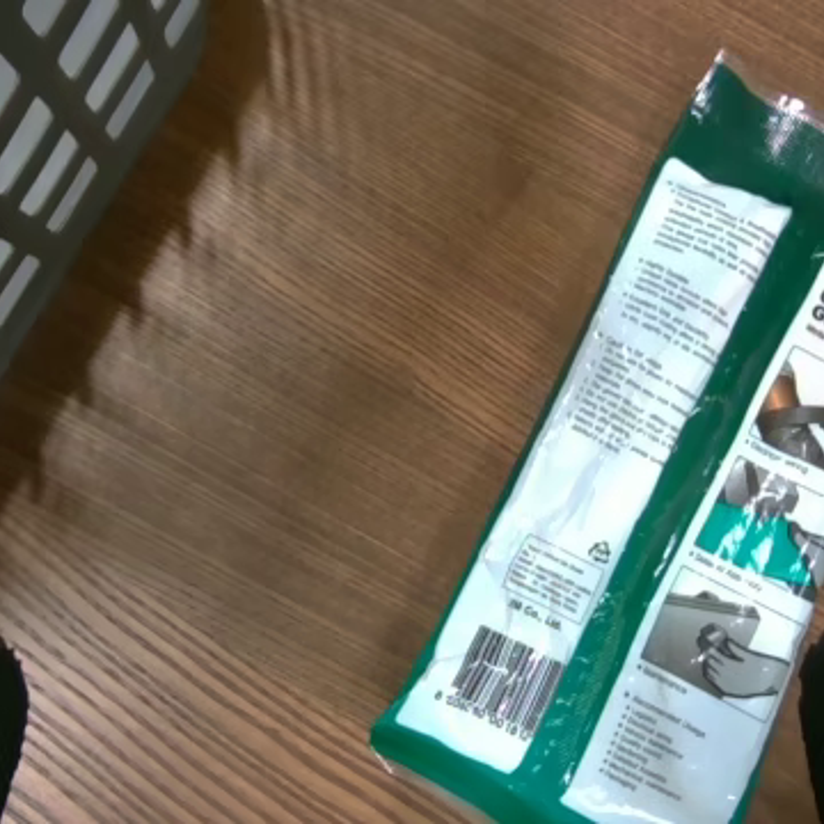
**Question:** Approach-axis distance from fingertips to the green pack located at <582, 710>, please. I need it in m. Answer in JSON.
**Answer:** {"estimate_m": 0.125}

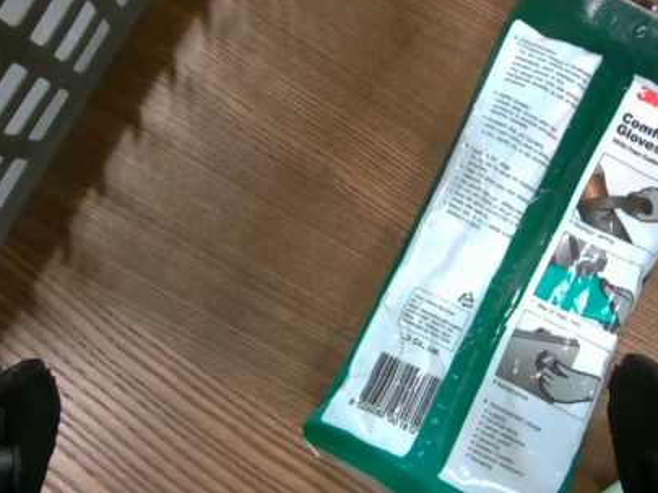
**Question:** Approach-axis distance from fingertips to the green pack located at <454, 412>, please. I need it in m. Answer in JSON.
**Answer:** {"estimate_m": 0.125}

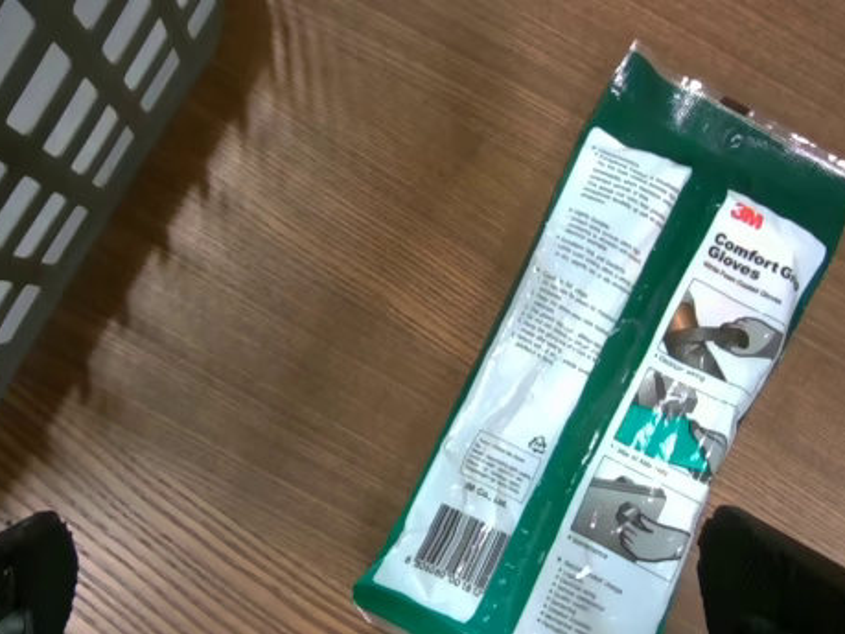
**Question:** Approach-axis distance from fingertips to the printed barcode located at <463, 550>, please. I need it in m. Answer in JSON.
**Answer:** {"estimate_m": 0.129}

